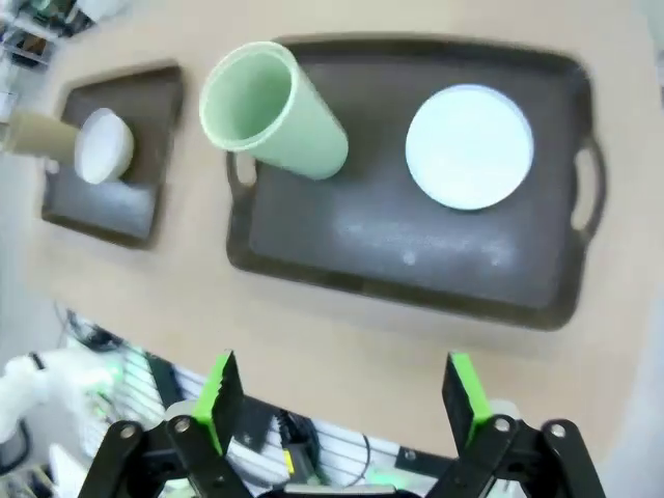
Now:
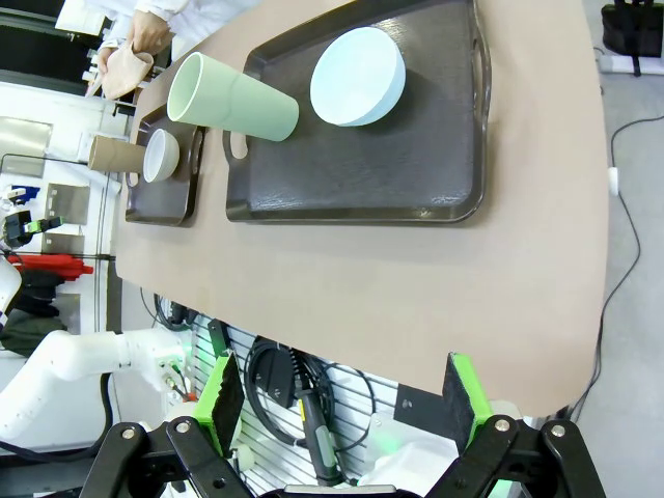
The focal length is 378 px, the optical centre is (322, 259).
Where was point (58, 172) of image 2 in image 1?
out of view
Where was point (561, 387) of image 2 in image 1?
[604, 455]
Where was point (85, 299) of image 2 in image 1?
out of view
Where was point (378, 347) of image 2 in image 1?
[426, 425]
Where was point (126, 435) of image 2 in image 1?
on the gripper
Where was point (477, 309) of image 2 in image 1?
[545, 396]
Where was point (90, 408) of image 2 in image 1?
out of view
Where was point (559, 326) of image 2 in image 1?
[612, 410]
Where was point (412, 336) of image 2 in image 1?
hidden
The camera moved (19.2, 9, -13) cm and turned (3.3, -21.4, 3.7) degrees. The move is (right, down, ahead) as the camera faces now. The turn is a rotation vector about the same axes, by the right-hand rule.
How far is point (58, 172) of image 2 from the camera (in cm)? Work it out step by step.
In image 1: out of view, so can't triangulate
Estimated depth ~ 316.3 cm
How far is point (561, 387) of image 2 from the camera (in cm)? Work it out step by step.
In image 1: (604, 455)
Lens distortion: too large to triangulate
Estimated depth ~ 27.0 cm
